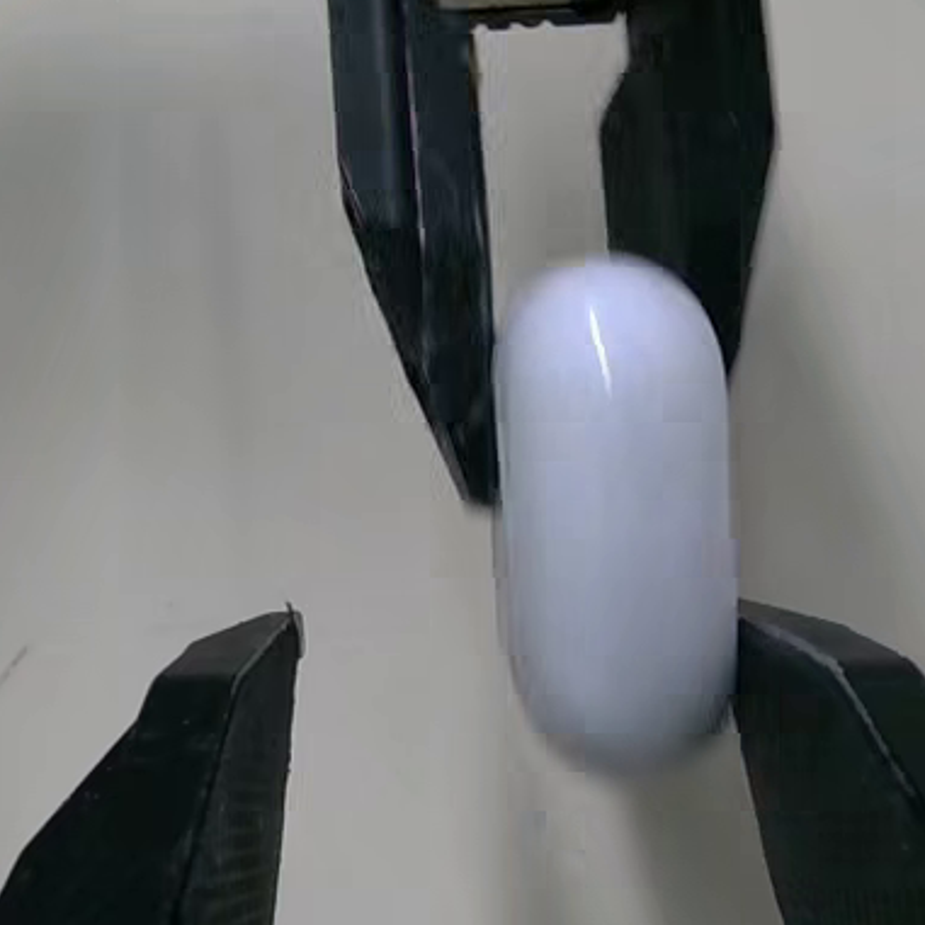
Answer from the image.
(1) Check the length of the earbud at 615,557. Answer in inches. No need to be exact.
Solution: Maybe 2 in.
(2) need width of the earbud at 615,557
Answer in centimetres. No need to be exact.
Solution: Somewhere near 2 cm.
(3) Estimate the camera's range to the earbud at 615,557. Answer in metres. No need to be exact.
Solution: Depth: 0.09 m.
